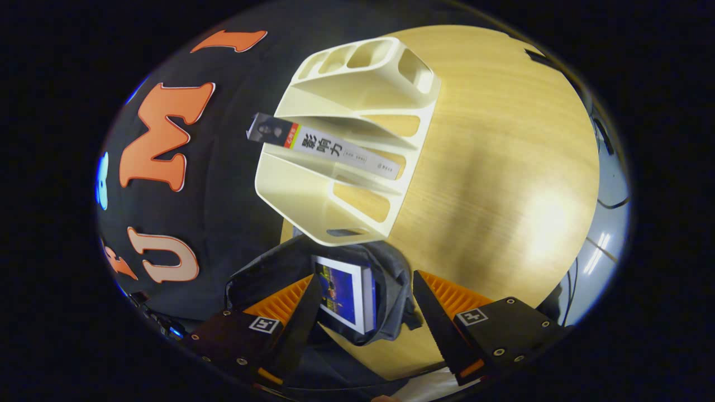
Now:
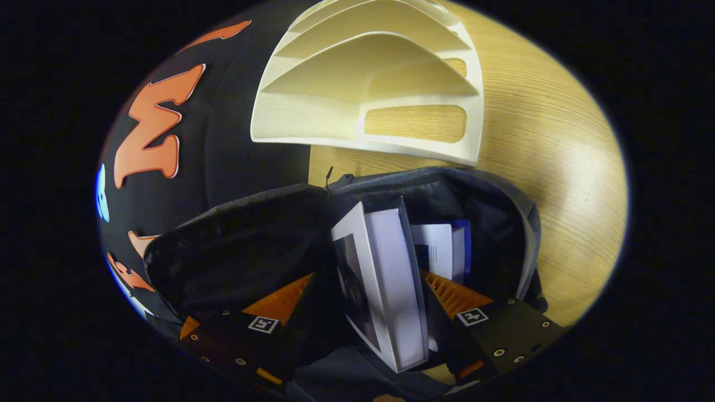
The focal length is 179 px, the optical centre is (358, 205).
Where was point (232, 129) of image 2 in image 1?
[232, 156]
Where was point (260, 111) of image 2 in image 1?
[264, 166]
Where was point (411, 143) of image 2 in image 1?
[356, 210]
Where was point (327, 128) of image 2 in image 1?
[308, 185]
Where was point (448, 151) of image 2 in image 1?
[372, 222]
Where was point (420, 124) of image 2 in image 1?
[363, 201]
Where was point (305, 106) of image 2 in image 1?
[296, 169]
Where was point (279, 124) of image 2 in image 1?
[278, 182]
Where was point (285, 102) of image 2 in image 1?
[283, 165]
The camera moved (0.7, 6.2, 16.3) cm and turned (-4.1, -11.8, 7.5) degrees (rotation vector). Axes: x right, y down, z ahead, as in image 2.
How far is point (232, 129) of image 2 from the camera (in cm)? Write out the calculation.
In image 1: (232, 156)
Lens distortion: too large to triangulate
Depth ≈ 32.8 cm
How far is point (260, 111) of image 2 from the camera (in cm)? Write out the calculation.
In image 1: (264, 166)
Lens distortion: too large to triangulate
Depth ≈ 18.3 cm
